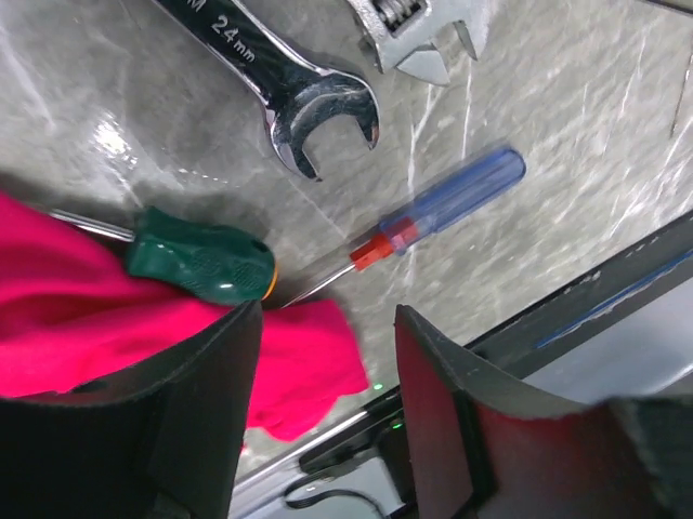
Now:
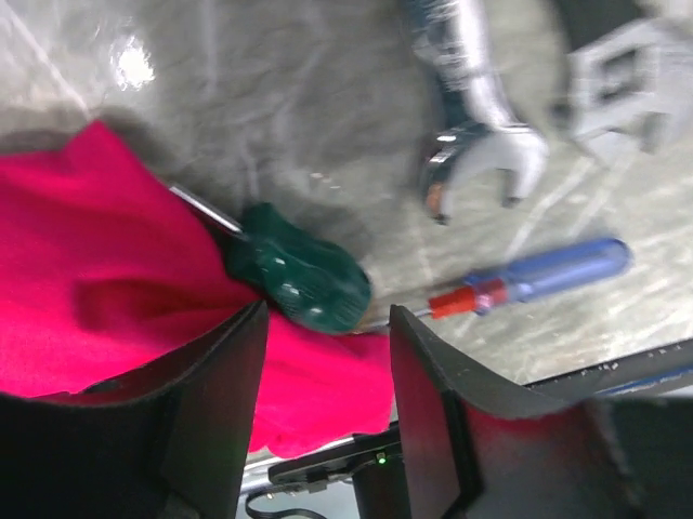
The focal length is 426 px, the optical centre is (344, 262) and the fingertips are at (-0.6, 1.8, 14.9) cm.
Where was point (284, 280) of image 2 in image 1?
[177, 265]
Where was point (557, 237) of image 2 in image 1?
[449, 163]
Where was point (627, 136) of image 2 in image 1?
[449, 51]
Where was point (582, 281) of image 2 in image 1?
[488, 198]
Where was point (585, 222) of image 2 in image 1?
[467, 141]
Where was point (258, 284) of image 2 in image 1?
[156, 275]
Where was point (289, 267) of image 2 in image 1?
[177, 253]
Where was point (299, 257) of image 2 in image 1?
[185, 243]
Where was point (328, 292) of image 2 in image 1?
[223, 266]
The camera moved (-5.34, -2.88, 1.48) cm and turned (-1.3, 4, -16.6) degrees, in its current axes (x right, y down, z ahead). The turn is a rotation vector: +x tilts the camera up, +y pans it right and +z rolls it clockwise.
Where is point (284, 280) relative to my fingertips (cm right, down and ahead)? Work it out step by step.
In image 1: (177, 265)
Lens distortion: small
Corrected for the turn = (177, 265) rotated by (1.3, -4, 16.6) degrees = (150, 202)
Shift in x = 150 - 284 = -134 px
Pixels from centre = 150 - 344 = -194 px
Depth = (focal length · move right - pixels from centre · move ahead) / shift = (426 · (-5.34) - (-194) · 1.48) / (-134) = (-2274.84 - (-287.12)) / (-134) = -1987.72 / (-134) = 14.8 cm
Right of the camera = (x - centre x) · depth / focal length = (284 - 344) · 14.8 / 426 = -2.1 cm
Down from the camera = (y - centre y) · depth / focal length = (280 - 262) · 14.8 / 426 = 0.6 cm
From the fingertips = (right, down, depth) - fingertips = (-2.1, 0.6, 14.8) - (-0.6, 1.8, 14.9) = (-1.5, -1.2, -0.1) cm
Between the fingers? maybe
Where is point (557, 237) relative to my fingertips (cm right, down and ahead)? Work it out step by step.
In image 1: (449, 163)
Lens distortion: small
Corrected for the turn = (449, 163) rotated by (1.3, -4, 16.6) degrees = (444, 184)
Shift in x = 444 - 557 = -113 px
Pixels from centre = 444 - 344 = 100 px
Depth = (focal length · move right - pixels from centre · move ahead) / shift = (426 · (-5.34) - 100 · 1.48) / (-113) = (-2274.84 - 148) / (-113) = -2422.84 / (-113) = 21.4 cm
Right of the camera = (x - centre x) · depth / focal length = (557 - 344) · 21.4 / 426 = 10.7 cm
Down from the camera = (y - centre y) · depth / focal length = (237 - 262) · 21.4 / 426 = -1.3 cm
From the fingertips = (right, down, depth) - fingertips = (10.7, -1.3, 21.4) - (-0.6, 1.8, 14.9) = (11.3, -3.1, 6.5) cm
Between the fingers? no
